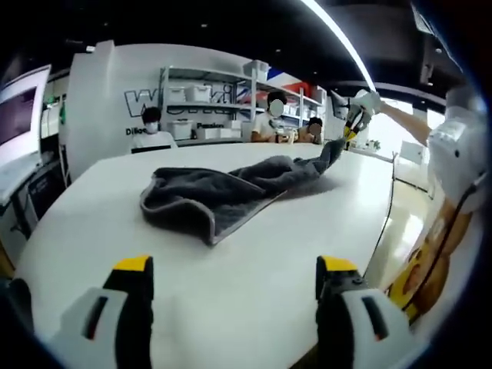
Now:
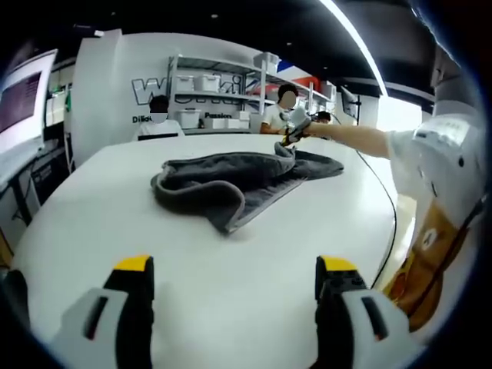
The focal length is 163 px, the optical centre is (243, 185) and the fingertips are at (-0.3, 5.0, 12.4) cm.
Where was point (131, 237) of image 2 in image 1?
[121, 250]
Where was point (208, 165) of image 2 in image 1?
[193, 180]
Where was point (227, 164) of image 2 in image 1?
[209, 180]
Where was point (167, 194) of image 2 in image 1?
[148, 212]
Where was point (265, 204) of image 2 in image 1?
[250, 213]
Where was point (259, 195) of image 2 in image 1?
[244, 205]
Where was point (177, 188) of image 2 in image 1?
[160, 204]
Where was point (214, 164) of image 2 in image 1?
[197, 179]
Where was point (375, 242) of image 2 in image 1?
[364, 242]
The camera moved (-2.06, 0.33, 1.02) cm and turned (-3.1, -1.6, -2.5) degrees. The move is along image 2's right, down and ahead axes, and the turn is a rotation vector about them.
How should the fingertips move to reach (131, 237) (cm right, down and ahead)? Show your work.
Same point in image 1: (121, 250)
Lens distortion: too large to triangulate
Estimated depth: about 16.7 cm
Right of the camera: about -14.7 cm
Down from the camera: about 6.8 cm
Offset = (right, down, depth) - fingertips = (-14.7, 6.8, 16.7) - (-0.3, 5.0, 12.4) = (-14.4, 1.8, 4.3) cm
Between the fingers? no
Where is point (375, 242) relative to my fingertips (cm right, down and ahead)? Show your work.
Same point in image 1: (364, 242)
Lens distortion: too large to triangulate
Estimated depth: about 18.1 cm
Right of the camera: about 20.9 cm
Down from the camera: about 8.9 cm
Offset = (right, down, depth) - fingertips = (20.9, 8.9, 18.1) - (-0.3, 5.0, 12.4) = (21.2, 3.9, 5.7) cm
Between the fingers? no
